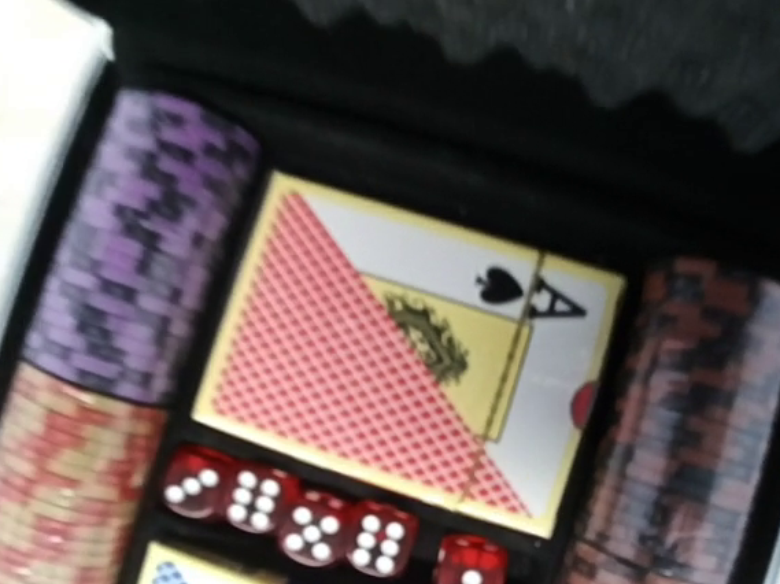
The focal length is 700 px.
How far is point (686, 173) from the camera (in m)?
0.153
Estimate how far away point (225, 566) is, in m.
0.161
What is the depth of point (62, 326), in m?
0.152
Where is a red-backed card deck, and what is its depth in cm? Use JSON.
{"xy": [407, 351], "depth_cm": 16.4}
